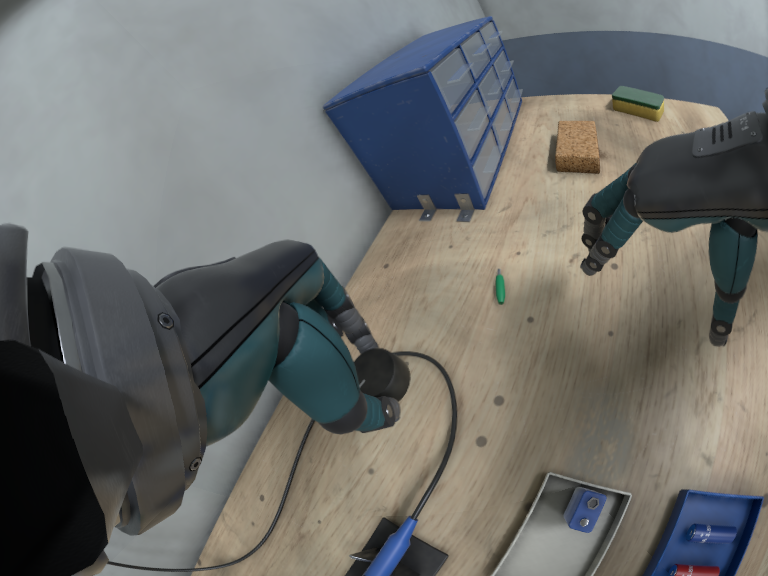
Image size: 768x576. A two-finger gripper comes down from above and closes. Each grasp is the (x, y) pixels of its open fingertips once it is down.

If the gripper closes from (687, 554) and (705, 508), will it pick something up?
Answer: Yes

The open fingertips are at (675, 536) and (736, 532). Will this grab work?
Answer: Yes

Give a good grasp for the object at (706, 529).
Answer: [[699, 554], [716, 510]]

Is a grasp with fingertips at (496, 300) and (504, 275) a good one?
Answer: No

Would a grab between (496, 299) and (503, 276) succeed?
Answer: No

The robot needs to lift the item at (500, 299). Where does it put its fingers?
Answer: [[486, 289], [515, 286]]

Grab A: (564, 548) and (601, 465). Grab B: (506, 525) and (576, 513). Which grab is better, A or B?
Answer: A

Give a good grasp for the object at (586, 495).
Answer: [[557, 500], [606, 513]]

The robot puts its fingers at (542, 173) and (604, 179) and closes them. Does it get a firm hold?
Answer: No

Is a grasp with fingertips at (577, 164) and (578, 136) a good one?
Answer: No

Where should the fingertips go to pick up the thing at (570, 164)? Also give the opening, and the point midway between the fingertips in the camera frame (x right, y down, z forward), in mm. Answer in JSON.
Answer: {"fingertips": [[552, 149], [604, 151]], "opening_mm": 81, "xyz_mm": [283, -201, 324]}

